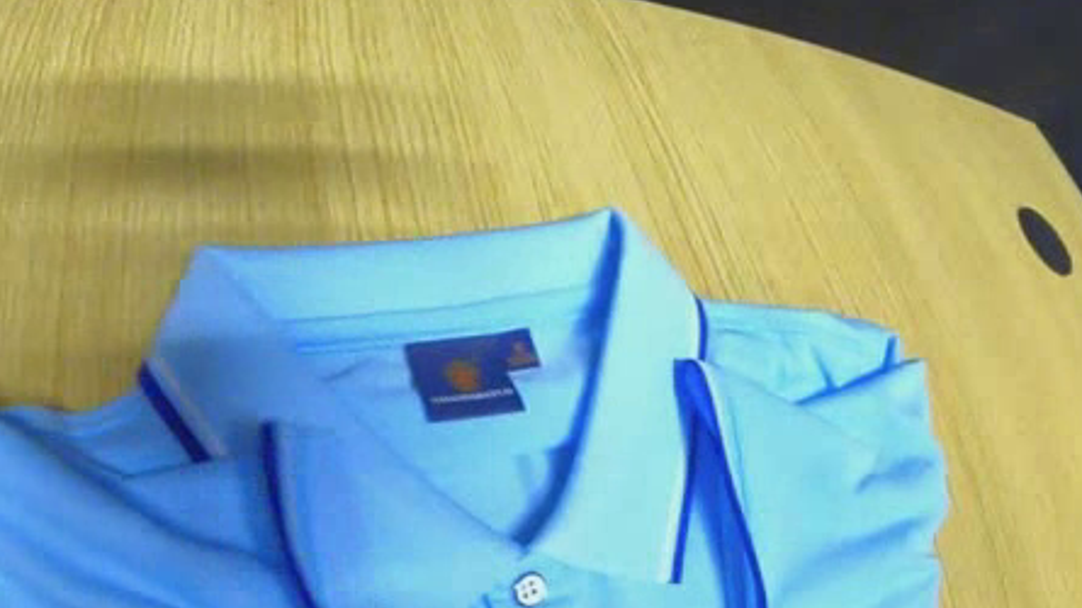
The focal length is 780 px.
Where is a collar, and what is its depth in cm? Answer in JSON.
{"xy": [229, 380], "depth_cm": 19.5}
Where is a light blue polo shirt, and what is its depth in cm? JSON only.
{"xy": [480, 490], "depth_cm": 20.6}
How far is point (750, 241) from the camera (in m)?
0.289
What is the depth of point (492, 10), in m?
0.311
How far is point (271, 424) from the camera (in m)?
0.189
